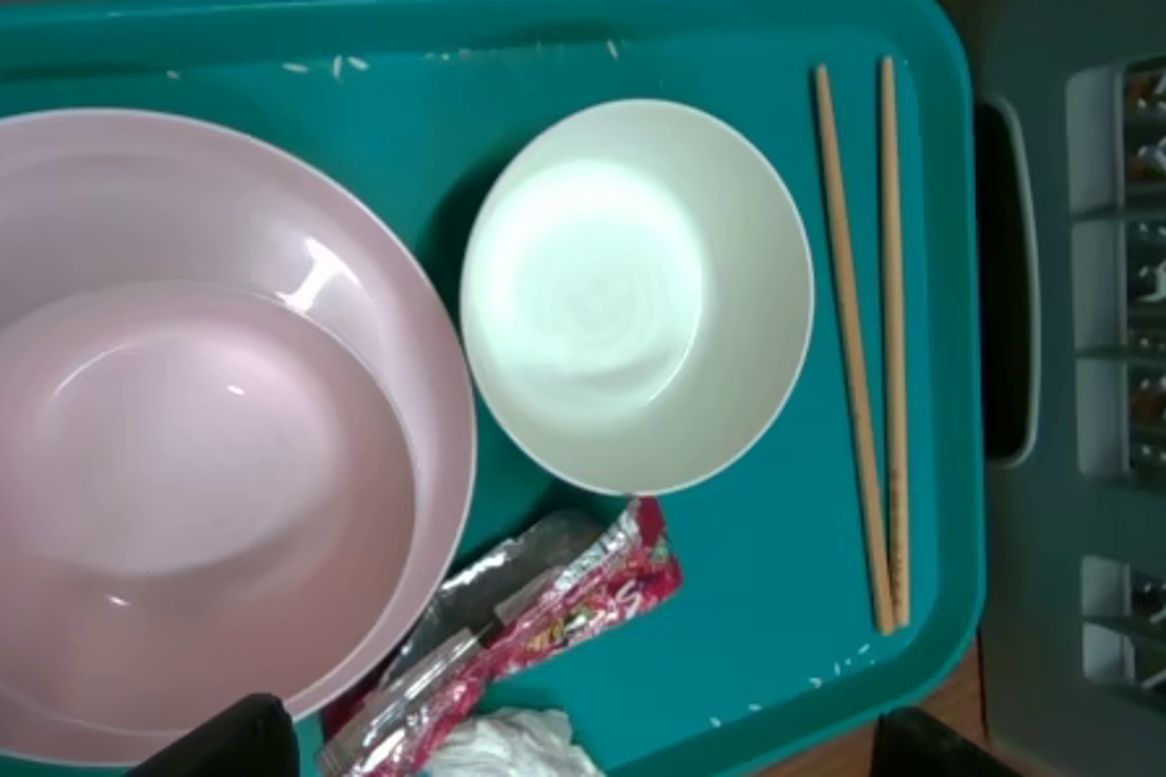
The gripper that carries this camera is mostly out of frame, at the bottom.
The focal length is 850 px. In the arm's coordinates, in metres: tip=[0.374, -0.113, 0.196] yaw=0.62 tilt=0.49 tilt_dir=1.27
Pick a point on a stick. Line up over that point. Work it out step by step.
Stick: at (825, 95)
Going straight down, the gripper lands at: (356, 458)
Error right in the picture ≈ 0.176 m
Error up in the picture ≈ 0.125 m
Picture right, in the arm's axes = (cos(yaw), sin(yaw)) = (cos(0.62), sin(0.62)) = (0.814, 0.581)
Picture up, in the arm's axes = (-sin(yaw), cos(yaw)) = (-0.581, 0.814)
Move = error right · picture right + error up · picture up = 0.176 · (0.814, 0.581) + 0.125 · (-0.581, 0.814) = (0.071, 0.204) m
New position = tip + move = (0.374, -0.113) + (0.071, 0.204) = (0.445, 0.091) m
Distance to move = √(0.071² + 0.204²) = 0.216 m
Lined up to begin with (within 0.02 m)? 0.216 ≥ 0.02, so no
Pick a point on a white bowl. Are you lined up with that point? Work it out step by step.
White bowl: at (640, 293)
Going straight down, the gripper lands at: (356, 458)
Error right in the picture ≈ 0.103 m
Error up in the picture ≈ 0.050 m
Picture right, in the arm's axes = (cos(yaw), sin(yaw)) = (cos(0.62), sin(0.62)) = (0.814, 0.581)
Picture up, in the arm's axes = (-sin(yaw), cos(yaw)) = (-0.581, 0.814)
Move = error right · picture right + error up · picture up = 0.103 · (0.814, 0.581) + 0.050 · (-0.581, 0.814) = (0.055, 0.101) m
New position = tip + move = (0.374, -0.113) + (0.055, 0.101) = (0.429, -0.012) m
Distance to move = √(0.055² + 0.101²) = 0.115 m
Lined up (within 0.02 m)? 0.115 ≥ 0.02, so no
